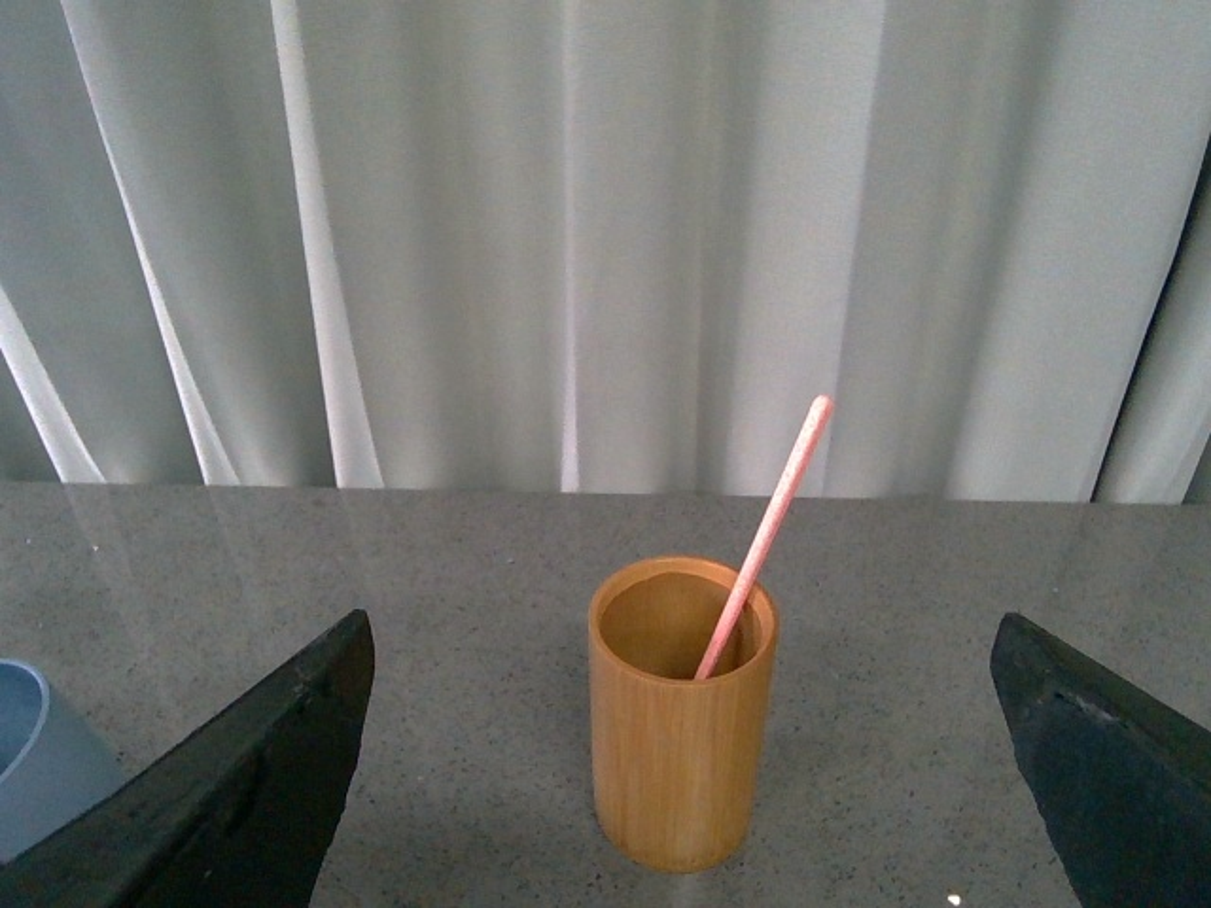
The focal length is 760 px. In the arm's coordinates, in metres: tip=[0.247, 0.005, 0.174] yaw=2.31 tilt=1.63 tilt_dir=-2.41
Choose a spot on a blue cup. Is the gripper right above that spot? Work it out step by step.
Blue cup: at (44, 793)
Where the gripper would land: below the image
Error right in the image ~ -0.240 m
Error up in the image ~ 0.130 m
Image right, in the arm's axes = (cos(yaw), sin(yaw)) = (cos(2.31), sin(2.31)) = (-0.674, 0.739)
Image up, in the arm's axes = (-sin(yaw), cos(yaw)) = (-0.739, -0.674)
Move = error right * image right + error up * image up = -0.240 * (-0.674, 0.739) + 0.130 * (-0.739, -0.674) = (0.066, -0.265) m
Goal = tip + move = (0.247, 0.005) + (0.066, -0.265) = (0.313, -0.260) m
Distance to move = sqrt(0.066**2 + (-0.265)**2) = 0.273 m
Lined up (within 0.02 m)? 0.273 >= 0.02, so no
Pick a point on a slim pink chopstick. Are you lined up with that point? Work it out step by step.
Slim pink chopstick: at (822, 407)
Where the gripper would land: below the image
Error right in the image ~ 0.080 m
Error up in the image ~ 0.205 m
Image right, in the arm's axes = (cos(yaw), sin(yaw)) = (cos(2.31), sin(2.31)) = (-0.674, 0.739)
Image up, in the arm's axes = (-sin(yaw), cos(yaw)) = (-0.739, -0.674)
Move = error right * image right + error up * image up = 0.080 * (-0.674, 0.739) + 0.205 * (-0.739, -0.674) = (-0.205, -0.079) m
Goal = tip + move = (0.247, 0.005) + (-0.205, -0.079) = (0.042, -0.074) m
Distance to move = sqrt((-0.205)**2 + (-0.079)**2) = 0.220 m
Lined up (within 0.02 m)? 0.220 >= 0.02, so no
